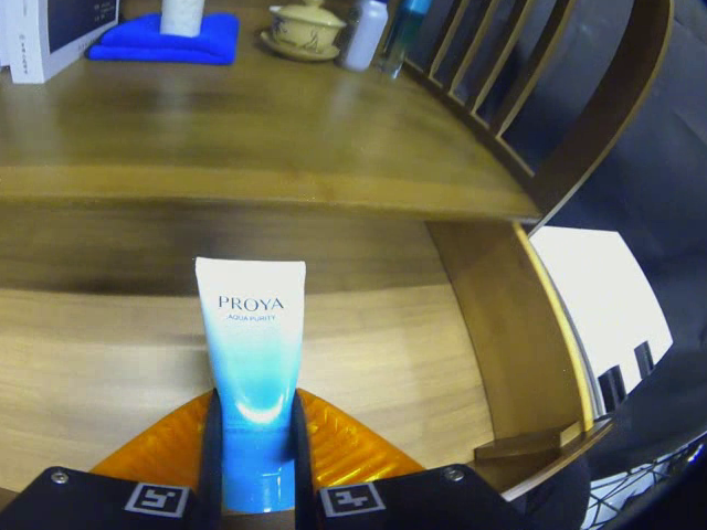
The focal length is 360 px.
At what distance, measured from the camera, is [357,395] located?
0.251 metres

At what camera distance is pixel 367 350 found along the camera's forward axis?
0.275 m

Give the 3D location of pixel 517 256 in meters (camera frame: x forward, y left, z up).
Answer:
(0.281, -0.139, 0.005)

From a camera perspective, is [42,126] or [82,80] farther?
[82,80]

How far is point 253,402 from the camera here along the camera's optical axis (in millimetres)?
123

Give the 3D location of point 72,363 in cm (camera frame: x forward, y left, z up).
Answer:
(17.5, 17.6, -8.0)

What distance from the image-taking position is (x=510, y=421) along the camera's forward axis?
256 mm

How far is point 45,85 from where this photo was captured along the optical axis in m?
0.168

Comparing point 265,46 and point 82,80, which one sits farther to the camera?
point 265,46

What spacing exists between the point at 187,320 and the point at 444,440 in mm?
227

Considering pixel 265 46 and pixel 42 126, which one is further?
pixel 265 46

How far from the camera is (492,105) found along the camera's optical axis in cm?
32.4

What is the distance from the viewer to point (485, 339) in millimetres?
304

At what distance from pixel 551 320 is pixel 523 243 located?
75 millimetres

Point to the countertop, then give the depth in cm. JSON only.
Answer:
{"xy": [200, 129], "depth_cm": 19.4}

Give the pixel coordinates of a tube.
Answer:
(251, 340)

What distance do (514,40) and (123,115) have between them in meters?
0.359

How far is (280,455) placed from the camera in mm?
113

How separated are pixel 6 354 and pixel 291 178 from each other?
237 mm
